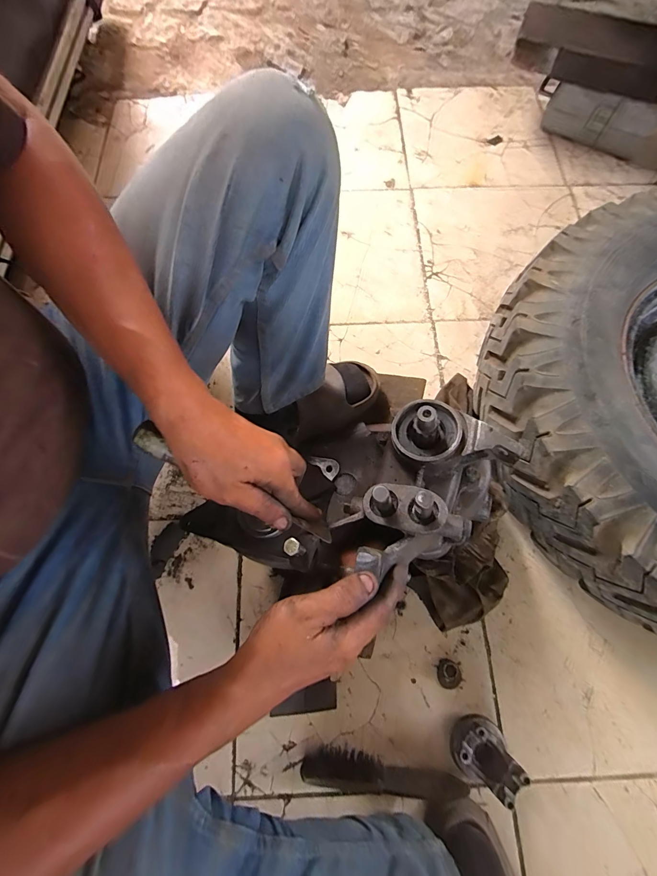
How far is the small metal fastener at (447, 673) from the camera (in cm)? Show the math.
Opposite edges: (447, 657), (447, 690)
Actual span across the line of sight ≈ 5.1 cm
Span in pixels = 690 - 657 = 33 px
Focal length ≈ 370 px
Depth = focal length × actual span / span in pixels = 370 × 5.1 / 33 = 57.2 cm
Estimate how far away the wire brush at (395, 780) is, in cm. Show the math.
Opposite edges: (303, 756), (467, 795)
Actual span across the line of sight ≈ 23.9 cm
Span in pixels = √((467 - 303)² + (795 - 756)²) = 169 px
Depth = focal length × actual span / span in pixels = 370 × 23.9 / 169 = 52.3 cm
